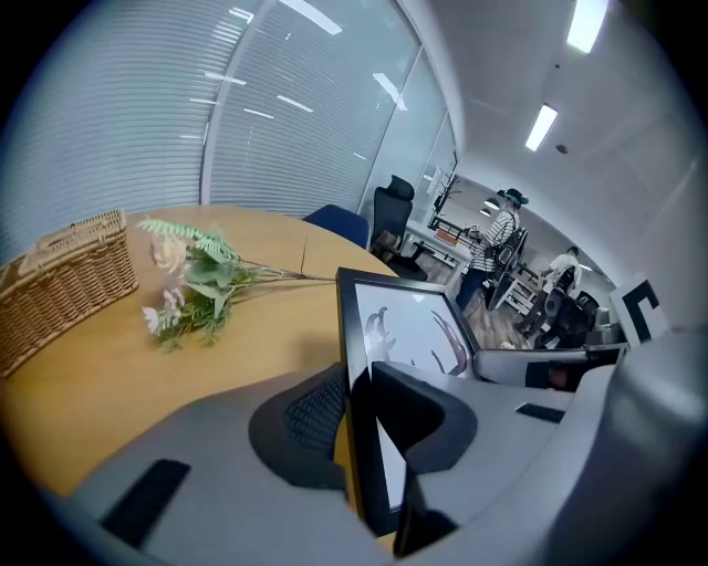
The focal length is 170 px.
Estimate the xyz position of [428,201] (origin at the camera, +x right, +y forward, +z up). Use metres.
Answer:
(1.299, 2.631, 1.406)

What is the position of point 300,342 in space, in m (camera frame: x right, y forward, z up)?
(-0.069, 0.199, -0.077)

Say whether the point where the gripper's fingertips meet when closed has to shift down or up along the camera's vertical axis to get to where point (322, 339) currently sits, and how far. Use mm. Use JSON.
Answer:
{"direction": "down", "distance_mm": 25}

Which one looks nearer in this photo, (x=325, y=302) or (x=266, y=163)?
(x=325, y=302)

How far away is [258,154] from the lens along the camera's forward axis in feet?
1.78

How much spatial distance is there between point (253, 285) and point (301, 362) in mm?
155

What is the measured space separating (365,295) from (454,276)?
5.570ft

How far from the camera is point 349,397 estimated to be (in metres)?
0.09

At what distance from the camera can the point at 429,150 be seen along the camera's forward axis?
1.64 metres

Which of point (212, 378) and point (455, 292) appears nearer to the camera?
point (212, 378)

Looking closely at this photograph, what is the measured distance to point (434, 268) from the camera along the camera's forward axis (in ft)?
10.68

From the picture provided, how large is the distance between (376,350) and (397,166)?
1.72 metres

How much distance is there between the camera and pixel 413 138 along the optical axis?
49.88 inches

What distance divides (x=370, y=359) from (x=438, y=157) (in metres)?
2.88

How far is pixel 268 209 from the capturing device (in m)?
0.73

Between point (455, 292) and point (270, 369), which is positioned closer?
point (270, 369)

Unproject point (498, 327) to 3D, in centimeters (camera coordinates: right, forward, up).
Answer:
(220.0, 204.2, -71.4)

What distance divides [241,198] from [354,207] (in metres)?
0.84

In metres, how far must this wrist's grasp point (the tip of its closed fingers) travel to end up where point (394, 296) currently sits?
0.06

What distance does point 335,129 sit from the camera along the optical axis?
0.72 metres

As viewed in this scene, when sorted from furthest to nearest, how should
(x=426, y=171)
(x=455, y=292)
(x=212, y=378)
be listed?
(x=455, y=292)
(x=426, y=171)
(x=212, y=378)

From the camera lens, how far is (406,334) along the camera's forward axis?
13.3 centimetres

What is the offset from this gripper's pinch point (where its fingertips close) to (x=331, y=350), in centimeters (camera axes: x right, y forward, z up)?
(-3.8, 9.2, -3.6)

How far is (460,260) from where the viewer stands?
1429 millimetres

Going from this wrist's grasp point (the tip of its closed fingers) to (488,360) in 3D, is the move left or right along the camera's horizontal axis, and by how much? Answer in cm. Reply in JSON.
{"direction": "right", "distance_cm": 10.6}

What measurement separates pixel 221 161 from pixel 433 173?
2.61 metres

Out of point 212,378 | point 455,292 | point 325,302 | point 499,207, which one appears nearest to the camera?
point 212,378
